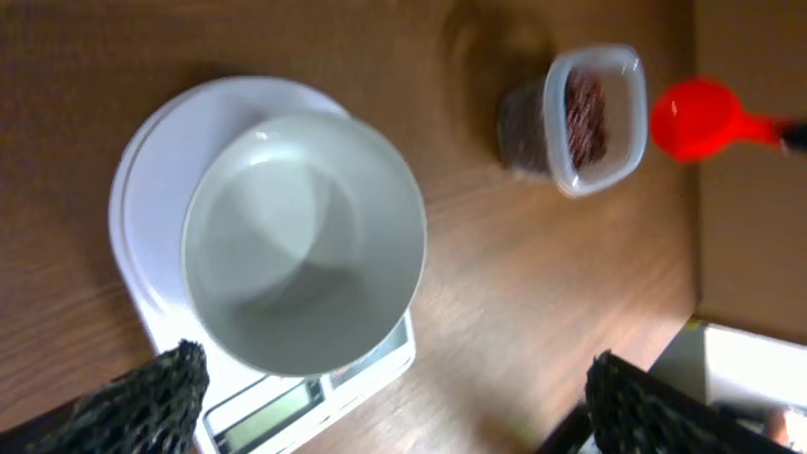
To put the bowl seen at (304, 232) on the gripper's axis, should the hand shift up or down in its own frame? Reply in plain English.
Shift down.
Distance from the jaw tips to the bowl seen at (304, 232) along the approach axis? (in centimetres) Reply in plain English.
That'd be 12.9 centimeters.
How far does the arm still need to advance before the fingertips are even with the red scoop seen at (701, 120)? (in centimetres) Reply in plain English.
Close to 24.9 centimeters.
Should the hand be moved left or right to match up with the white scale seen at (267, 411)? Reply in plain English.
From what I can see, left.
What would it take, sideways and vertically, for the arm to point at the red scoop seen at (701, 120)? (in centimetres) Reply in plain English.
Correction is 23.1 centimeters right and 0.9 centimeters up.
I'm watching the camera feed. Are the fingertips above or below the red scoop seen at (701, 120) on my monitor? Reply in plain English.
In the photo, the fingertips are below the red scoop seen at (701, 120).
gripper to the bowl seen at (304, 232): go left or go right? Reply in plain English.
Left, judging by the image.
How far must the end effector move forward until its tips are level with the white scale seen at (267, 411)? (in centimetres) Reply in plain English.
It's 9.8 centimeters.
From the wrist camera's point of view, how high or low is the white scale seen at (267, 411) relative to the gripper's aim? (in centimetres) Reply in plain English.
Shift 13.2 centimeters down to line up.
